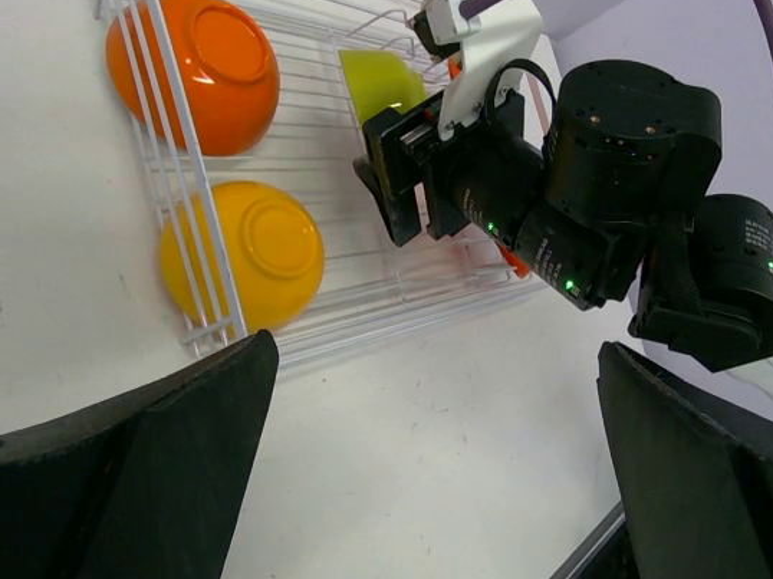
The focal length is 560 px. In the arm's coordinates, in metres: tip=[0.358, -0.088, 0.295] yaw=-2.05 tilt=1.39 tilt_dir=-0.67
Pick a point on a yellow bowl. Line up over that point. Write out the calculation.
Yellow bowl: at (381, 82)
Spot straight below the gripper: (103, 447)
Error right in the picture ≈ 0.073 m
Error up in the picture ≈ 0.240 m
Picture right, in the arm's axes = (cos(yaw), sin(yaw)) = (cos(-2.05), sin(-2.05)) = (-0.461, -0.887)
Picture up, in the arm's axes = (-sin(yaw), cos(yaw)) = (0.887, -0.461)
Move = error right × picture right + error up × picture up = 0.073 × (-0.461, -0.887) + 0.240 × (0.887, -0.461) = (0.179, -0.175) m
Target = tip + move = (0.358, -0.088) + (0.179, -0.175) = (0.537, -0.263) m
Distance to move = √(0.179² + (-0.175)²) = 0.250 m
Lined up already (within 0.02 m)? 0.250 ≥ 0.02, so no
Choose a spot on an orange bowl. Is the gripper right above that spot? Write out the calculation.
Orange bowl: at (224, 56)
Spot straight below the gripper: (103, 447)
Error right in the picture ≈ -0.012 m (measured in the arm's xy plane; from this camera angle, the point appears right of the landing spot)
Error up in the picture ≈ 0.243 m
Picture right, in the arm's axes = (cos(yaw), sin(yaw)) = (cos(-2.05), sin(-2.05)) = (-0.461, -0.887)
Picture up, in the arm's axes = (-sin(yaw), cos(yaw)) = (0.887, -0.461)
Move = error right × picture right + error up × picture up = -0.012 × (-0.461, -0.887) + 0.243 × (0.887, -0.461) = (0.221, -0.101) m
Target = tip + move = (0.358, -0.088) + (0.221, -0.101) = (0.579, -0.189) m
Distance to move = √(0.221² + (-0.101)²) = 0.243 m
Lined up (within 0.02 m)? 0.243 ≥ 0.02, so no
